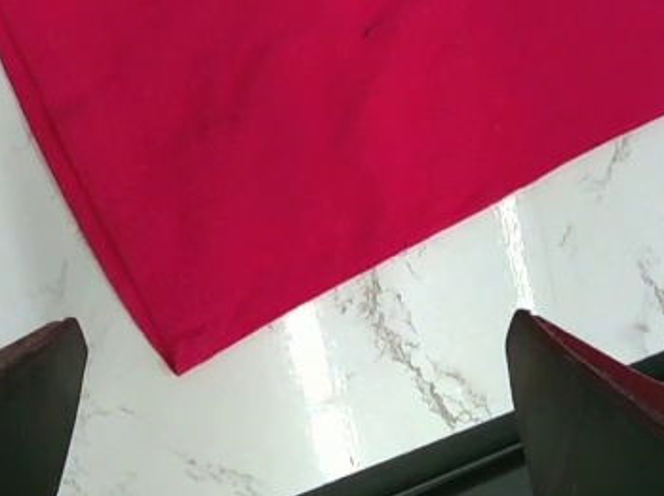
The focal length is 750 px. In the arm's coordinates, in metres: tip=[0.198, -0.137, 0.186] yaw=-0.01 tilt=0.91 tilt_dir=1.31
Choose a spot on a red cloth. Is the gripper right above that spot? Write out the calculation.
Red cloth: at (303, 21)
Where the gripper would land: (168, 285)
Error right in the image ≈ 0.059 m
Error up in the image ≈ 0.116 m
Image right, in the arm's axes = (cos(yaw), sin(yaw)) = (cos(-0.01), sin(-0.01)) = (1.000, -0.010)
Image up, in the arm's axes = (-sin(yaw), cos(yaw)) = (0.010, 1.000)
Move = error right × image right + error up × image up = 0.059 × (1.000, -0.010) + 0.116 × (0.010, 1.000) = (0.060, 0.115) m
New position = tip + move = (0.198, -0.137) + (0.060, 0.115) = (0.258, -0.022) m
Length of the move = √(0.060² + 0.115²) = 0.130 m
Lined up (within 0.02 m)? 0.130 ≥ 0.02, so no
